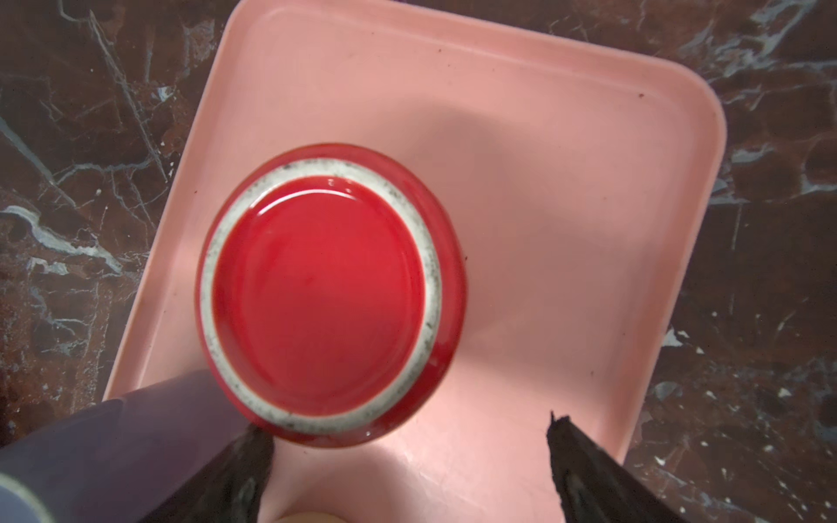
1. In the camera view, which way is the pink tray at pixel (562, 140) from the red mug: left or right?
right
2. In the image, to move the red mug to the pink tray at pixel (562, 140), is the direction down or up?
up
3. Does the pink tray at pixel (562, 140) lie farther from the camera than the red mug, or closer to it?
farther
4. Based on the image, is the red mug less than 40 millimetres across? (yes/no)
no
